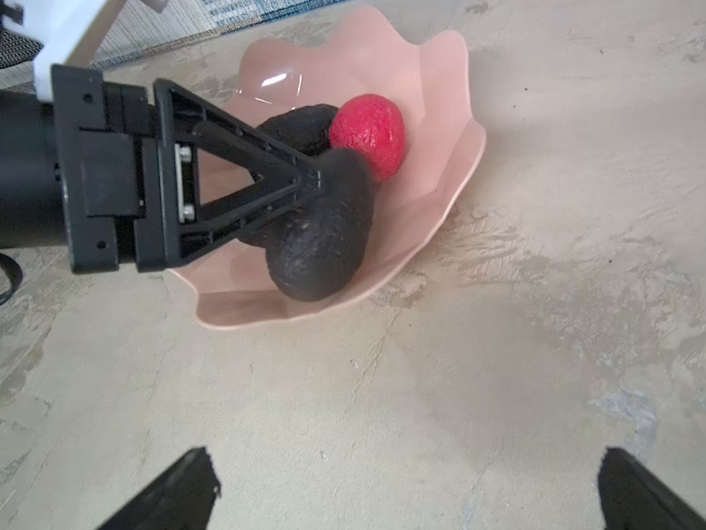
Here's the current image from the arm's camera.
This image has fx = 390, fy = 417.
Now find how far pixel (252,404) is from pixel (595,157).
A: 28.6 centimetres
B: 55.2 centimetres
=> A
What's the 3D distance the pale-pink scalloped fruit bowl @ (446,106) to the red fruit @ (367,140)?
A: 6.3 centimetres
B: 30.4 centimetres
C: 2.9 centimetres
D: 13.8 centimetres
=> A
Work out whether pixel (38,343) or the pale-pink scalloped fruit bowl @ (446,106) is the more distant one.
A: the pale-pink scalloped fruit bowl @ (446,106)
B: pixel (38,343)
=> B
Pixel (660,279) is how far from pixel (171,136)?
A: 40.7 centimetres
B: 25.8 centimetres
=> B
